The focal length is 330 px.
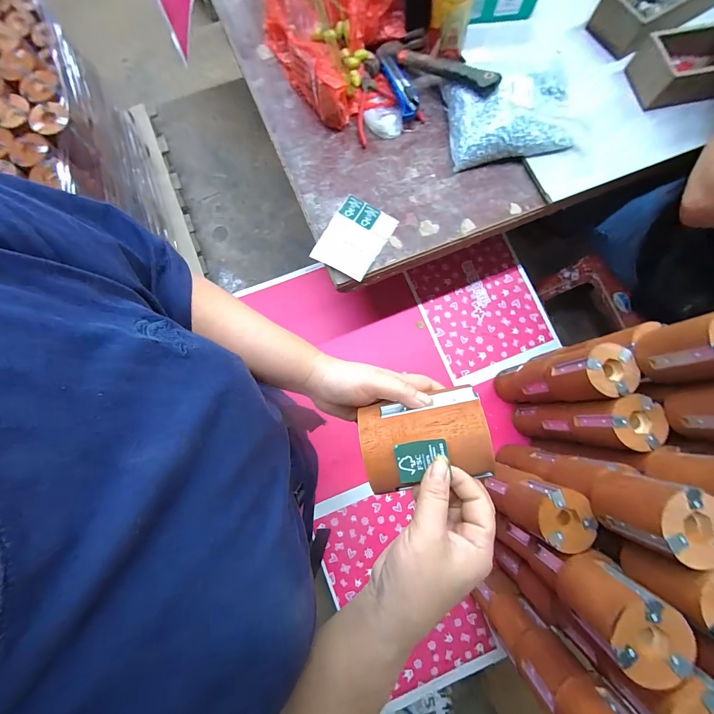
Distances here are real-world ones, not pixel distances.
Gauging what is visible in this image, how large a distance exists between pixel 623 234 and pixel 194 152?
1.51 meters

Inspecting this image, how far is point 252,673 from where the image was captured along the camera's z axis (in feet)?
0.52

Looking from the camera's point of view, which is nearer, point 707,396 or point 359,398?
point 359,398

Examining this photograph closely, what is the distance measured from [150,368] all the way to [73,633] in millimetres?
106

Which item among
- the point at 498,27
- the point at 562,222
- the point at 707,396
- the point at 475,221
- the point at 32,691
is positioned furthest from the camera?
the point at 562,222

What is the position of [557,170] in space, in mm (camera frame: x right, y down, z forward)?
(367, -341, 606)

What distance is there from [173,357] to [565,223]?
1.35 m

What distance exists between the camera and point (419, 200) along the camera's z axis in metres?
0.60

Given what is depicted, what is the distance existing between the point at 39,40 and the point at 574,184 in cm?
139.1

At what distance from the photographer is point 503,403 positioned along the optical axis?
75.2 centimetres

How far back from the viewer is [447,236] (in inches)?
22.81

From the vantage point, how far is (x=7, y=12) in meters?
0.88

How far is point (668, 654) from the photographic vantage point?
1.057 feet

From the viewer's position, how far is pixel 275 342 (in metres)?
0.30

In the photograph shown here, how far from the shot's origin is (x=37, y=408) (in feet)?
0.41

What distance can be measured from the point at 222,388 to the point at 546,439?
0.68 meters

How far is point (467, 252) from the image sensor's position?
82.1cm

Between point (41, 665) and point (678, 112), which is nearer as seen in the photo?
point (41, 665)

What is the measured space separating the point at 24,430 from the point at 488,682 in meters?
1.20

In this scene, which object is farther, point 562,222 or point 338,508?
point 562,222

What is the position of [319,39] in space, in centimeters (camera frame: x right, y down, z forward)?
(-6.7, -56.2, 58.5)

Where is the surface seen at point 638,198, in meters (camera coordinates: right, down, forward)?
(0.614, -0.346, 0.722)

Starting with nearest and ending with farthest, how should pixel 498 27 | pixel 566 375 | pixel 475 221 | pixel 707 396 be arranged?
pixel 707 396 → pixel 566 375 → pixel 475 221 → pixel 498 27
